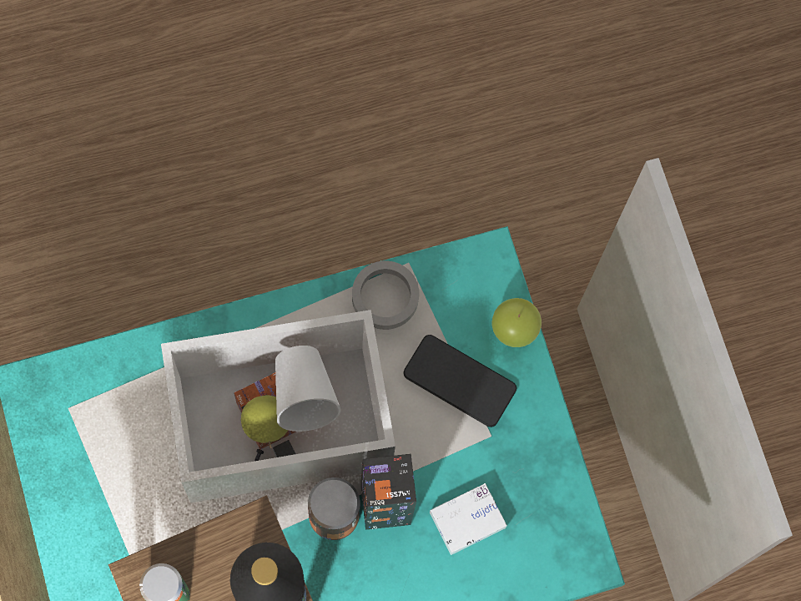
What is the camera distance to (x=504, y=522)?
8.754ft

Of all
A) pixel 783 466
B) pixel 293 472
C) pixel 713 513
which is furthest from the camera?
pixel 783 466

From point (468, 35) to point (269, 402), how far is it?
4.363 feet

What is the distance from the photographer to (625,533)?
3.422 metres

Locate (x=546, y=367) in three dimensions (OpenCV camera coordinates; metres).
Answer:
(0.221, 0.101, 2.762)

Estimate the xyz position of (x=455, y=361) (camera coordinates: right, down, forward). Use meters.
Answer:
(0.083, 0.091, 2.750)

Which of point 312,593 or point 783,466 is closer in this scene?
point 312,593

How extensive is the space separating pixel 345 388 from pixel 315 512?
23.5 cm

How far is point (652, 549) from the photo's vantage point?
341.6cm

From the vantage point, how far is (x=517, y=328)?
106.66 inches

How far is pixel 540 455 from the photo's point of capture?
2.725 meters

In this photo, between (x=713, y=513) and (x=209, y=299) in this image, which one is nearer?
(x=713, y=513)

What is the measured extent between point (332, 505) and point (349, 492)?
1.16 inches

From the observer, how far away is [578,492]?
2711 mm

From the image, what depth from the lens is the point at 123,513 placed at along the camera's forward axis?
2679 millimetres

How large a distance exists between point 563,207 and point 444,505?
107.2 centimetres

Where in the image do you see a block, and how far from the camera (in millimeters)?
(284, 449), 2683 millimeters

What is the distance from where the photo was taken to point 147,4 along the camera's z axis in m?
3.683

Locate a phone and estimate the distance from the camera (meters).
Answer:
[460, 381], 2.742 meters
